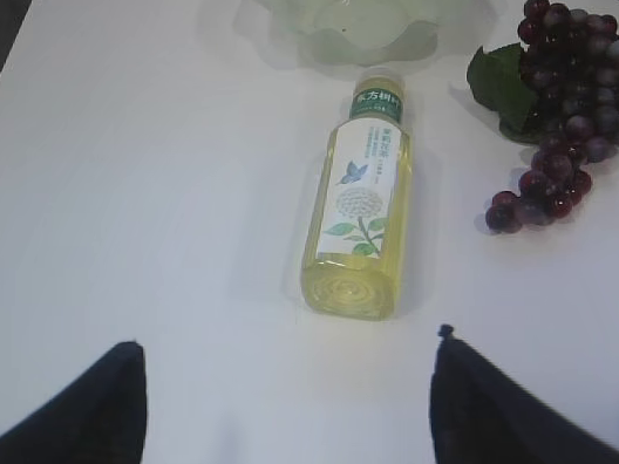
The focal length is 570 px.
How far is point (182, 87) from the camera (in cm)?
54.7
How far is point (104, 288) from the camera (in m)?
0.42
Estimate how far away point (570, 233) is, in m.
0.41
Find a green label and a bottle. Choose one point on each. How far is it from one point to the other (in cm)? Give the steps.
Green label: pixel (376, 100), depth ≈ 43.6 cm
Bottle: pixel (351, 278), depth ≈ 34.6 cm
Difference in the image plane ≈ 13.1 cm
Depth difference = 43.6 - 34.6 = 9.0 cm
Distance = √(difference in the image plane² + depth difference²) = √(13.1² + 9.0²) = 15.9 cm
